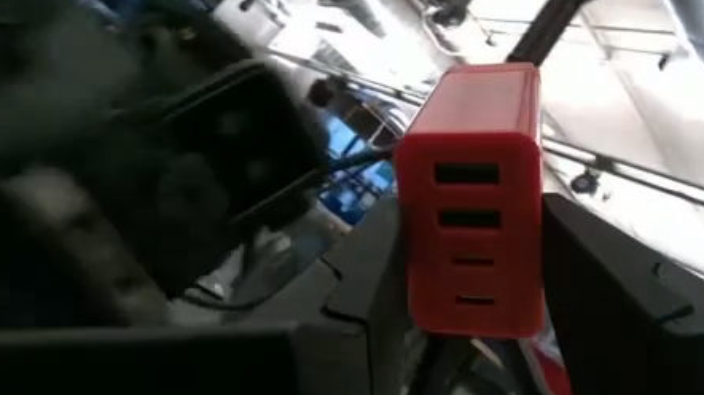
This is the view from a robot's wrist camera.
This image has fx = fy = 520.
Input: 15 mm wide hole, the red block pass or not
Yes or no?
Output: No
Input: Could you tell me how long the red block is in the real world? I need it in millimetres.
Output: 63 mm
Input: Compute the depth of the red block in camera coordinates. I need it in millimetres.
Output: 94 mm
